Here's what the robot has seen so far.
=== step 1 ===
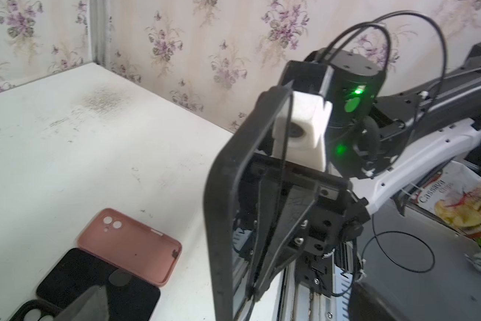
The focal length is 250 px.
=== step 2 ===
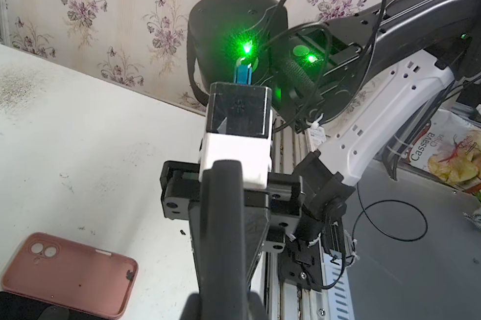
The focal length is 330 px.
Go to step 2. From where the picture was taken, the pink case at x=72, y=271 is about 17 inches away.
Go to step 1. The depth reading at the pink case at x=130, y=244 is 16 inches.
